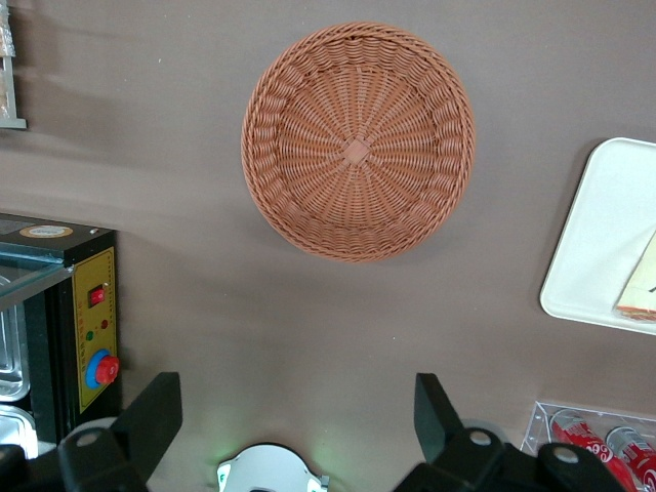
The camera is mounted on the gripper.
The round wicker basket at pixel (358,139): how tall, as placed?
~5.5 cm
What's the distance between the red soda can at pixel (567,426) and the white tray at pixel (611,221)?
~32.6 cm
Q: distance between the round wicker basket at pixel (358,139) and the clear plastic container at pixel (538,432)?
~56.4 cm
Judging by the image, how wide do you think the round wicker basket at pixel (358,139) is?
~29.0 cm
